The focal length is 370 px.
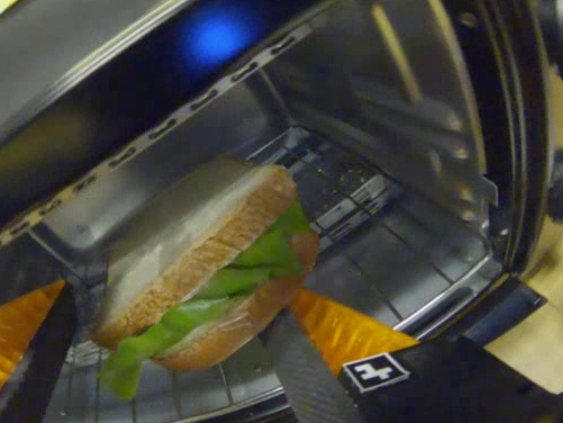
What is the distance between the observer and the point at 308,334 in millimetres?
122

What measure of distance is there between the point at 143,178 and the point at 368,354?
0.430 m

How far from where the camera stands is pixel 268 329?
14.5 centimetres

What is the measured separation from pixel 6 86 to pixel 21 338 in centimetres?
44.8

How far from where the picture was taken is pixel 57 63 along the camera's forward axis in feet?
1.212

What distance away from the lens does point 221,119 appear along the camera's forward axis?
0.485 m

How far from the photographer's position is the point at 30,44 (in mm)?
341

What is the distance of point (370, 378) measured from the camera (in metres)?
0.092

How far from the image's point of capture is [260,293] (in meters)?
0.126

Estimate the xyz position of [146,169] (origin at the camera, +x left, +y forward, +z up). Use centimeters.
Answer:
(18.3, 46.9, 6.4)

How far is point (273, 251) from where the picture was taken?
12.7 centimetres

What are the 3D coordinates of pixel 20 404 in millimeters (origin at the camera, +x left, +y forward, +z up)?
(63, 70, -69)

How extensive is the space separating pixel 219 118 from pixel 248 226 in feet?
1.315

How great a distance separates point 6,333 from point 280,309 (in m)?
0.100
